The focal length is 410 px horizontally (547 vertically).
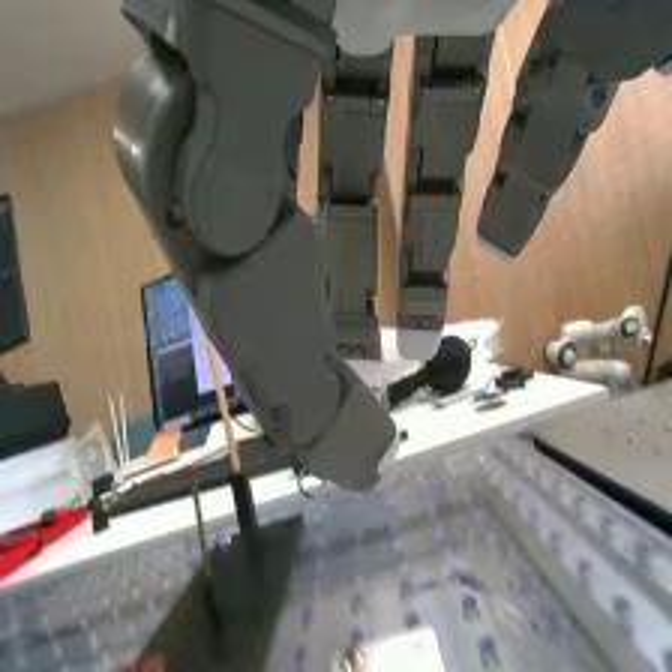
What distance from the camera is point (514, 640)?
148 mm

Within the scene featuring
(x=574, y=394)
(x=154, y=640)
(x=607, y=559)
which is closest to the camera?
(x=607, y=559)

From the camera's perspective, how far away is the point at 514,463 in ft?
0.960

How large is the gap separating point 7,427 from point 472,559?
134.5 cm

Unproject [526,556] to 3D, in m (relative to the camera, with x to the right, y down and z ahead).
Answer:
(0.087, 0.078, 0.191)

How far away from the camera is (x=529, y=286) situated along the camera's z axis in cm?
251.2

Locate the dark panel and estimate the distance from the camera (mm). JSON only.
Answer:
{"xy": [250, 592], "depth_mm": 228}

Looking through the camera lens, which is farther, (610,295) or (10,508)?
(610,295)

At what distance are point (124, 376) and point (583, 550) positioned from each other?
3.120 meters

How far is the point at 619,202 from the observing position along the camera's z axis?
2.642m

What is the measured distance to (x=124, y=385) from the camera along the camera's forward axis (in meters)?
2.846

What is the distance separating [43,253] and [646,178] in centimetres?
410.8

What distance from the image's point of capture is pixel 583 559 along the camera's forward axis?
176 mm

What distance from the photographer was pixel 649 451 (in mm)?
250

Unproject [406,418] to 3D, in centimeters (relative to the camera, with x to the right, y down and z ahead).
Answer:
(13.7, 13.1, 85.3)

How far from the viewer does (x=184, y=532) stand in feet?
2.123

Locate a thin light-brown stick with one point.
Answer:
[226, 415]

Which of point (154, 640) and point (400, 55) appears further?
point (400, 55)

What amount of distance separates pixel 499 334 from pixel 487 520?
928 mm
